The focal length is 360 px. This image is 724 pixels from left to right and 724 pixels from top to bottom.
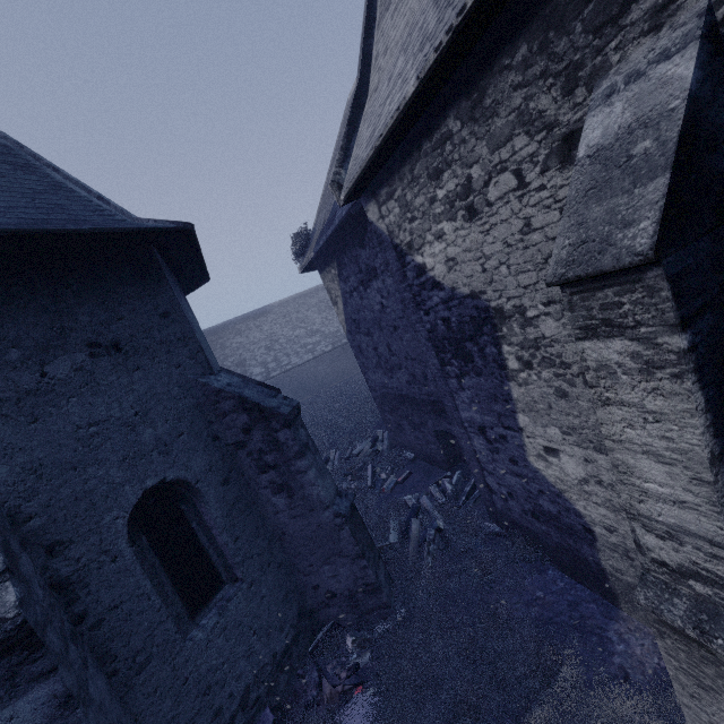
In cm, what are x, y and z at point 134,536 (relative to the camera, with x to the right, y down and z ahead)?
(-282, 216, 447)

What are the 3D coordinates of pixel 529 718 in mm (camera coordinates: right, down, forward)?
(1862, 3955, 4012)

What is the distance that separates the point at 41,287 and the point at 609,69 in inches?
233

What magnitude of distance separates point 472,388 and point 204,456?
13.9ft

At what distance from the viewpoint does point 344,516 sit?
228 inches

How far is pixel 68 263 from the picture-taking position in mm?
4602

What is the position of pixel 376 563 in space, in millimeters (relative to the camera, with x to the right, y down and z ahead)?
(242, 3458, 6199)

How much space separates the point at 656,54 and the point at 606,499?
4.21m

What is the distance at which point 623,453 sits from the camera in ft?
8.37

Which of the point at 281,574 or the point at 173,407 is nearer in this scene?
the point at 173,407

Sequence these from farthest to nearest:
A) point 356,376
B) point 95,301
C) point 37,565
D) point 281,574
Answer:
point 356,376, point 281,574, point 95,301, point 37,565

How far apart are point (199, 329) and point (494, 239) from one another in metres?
6.09

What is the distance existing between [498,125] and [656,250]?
2340 millimetres

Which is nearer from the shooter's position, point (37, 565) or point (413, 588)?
point (37, 565)

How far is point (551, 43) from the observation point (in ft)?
9.11

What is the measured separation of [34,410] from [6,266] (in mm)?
1670

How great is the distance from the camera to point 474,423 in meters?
6.21

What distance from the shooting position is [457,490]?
349 inches

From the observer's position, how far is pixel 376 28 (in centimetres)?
624

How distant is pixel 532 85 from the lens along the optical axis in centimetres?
303

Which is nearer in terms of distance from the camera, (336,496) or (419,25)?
(419,25)

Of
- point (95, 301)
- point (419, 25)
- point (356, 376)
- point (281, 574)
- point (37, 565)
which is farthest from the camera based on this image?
point (356, 376)

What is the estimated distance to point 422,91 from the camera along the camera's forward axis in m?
3.64
